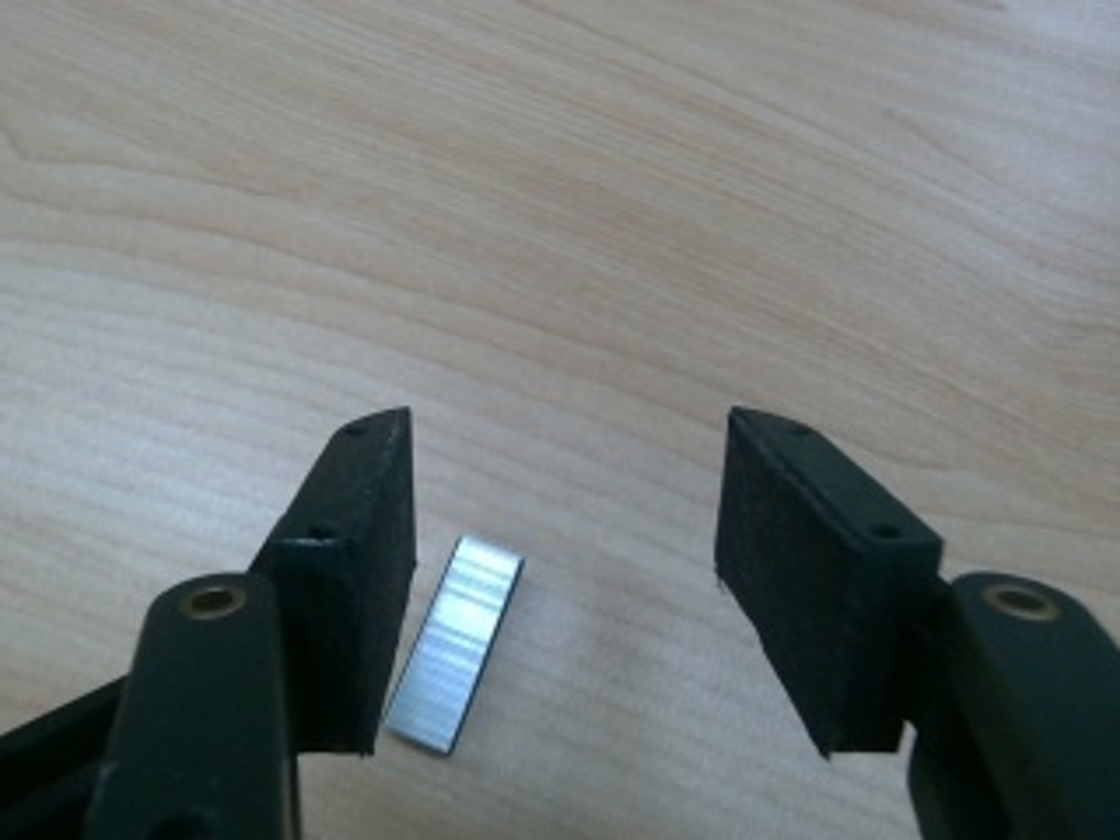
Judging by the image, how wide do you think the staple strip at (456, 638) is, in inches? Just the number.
0.5
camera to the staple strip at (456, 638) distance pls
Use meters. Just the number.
0.130
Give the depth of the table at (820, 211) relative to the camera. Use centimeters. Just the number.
18.4
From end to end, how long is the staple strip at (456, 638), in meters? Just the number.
0.035
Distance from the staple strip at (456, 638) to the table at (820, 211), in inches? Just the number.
5.3
